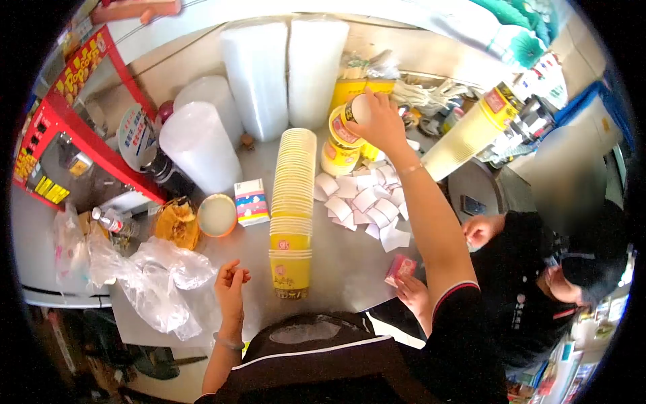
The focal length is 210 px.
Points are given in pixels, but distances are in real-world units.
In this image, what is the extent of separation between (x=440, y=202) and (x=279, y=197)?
38.8 centimetres

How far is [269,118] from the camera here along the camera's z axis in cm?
62.6

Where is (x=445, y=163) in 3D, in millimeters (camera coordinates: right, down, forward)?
(426, -145, 632)

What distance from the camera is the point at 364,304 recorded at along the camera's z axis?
0.56 meters

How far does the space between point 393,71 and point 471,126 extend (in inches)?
13.51

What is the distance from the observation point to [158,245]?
16.35 inches

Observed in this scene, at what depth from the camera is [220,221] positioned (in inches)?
20.59

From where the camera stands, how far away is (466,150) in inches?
21.22

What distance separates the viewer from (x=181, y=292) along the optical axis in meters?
0.46

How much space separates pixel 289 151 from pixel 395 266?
1.570ft

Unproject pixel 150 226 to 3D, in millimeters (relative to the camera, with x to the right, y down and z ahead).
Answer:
(-609, 77, 526)

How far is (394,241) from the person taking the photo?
626mm

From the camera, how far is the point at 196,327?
44.4 cm

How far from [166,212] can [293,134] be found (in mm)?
491

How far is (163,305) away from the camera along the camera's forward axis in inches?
15.37

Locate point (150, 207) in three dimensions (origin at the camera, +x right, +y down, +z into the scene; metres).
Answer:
(-0.564, 0.009, 0.490)
